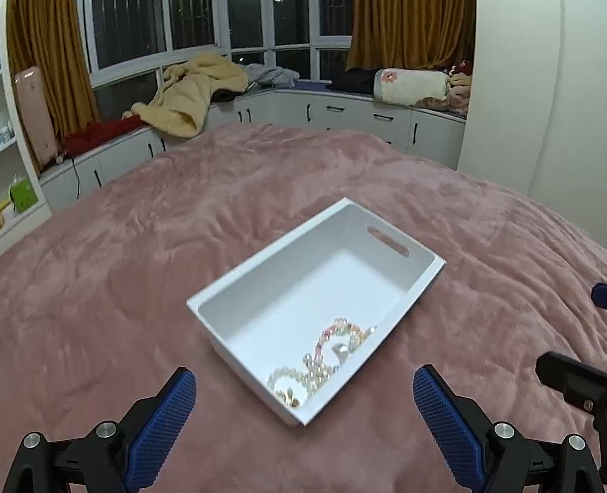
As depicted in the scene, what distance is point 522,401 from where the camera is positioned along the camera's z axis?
282mm

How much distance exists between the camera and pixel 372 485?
0.238 metres

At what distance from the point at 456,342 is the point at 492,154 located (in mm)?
1145

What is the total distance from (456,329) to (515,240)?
33.2 centimetres

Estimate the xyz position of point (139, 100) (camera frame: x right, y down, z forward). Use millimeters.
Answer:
(-1207, -1147, 1778)

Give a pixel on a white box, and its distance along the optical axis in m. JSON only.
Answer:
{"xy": [251, 278], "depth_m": 0.362}

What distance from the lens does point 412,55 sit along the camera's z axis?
1735 mm

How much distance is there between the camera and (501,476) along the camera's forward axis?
0.043 m

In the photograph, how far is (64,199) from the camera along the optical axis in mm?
1108

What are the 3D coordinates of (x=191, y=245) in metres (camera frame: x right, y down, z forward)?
(-0.205, -0.007, 0.517)

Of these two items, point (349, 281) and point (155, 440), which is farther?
point (349, 281)

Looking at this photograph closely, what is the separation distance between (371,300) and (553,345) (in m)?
0.333

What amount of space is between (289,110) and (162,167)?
142.0cm

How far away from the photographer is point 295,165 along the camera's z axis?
71.6cm

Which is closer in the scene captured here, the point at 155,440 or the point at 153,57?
the point at 155,440

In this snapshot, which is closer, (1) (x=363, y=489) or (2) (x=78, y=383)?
(1) (x=363, y=489)

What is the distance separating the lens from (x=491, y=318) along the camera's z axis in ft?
1.307

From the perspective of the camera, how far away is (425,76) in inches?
54.92
